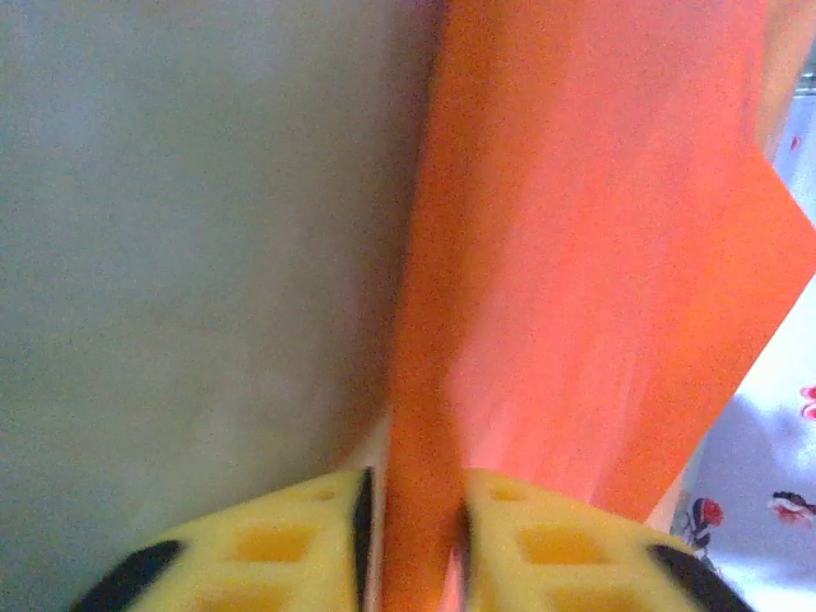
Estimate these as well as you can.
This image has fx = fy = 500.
<question>The paper at (574, 255), left of the hand or right of it?</question>
<answer>Right, judging by the image.</answer>
<question>How far does the hand have to reach forward to get level with the paper at (574, 255), in millimetres?</question>
<answer>Something like 64 mm.</answer>
<question>How big a vertical shift, in the tool frame, aims the gripper at the paper at (574, 255), in millimetres?</question>
<answer>It's 15 mm up.</answer>
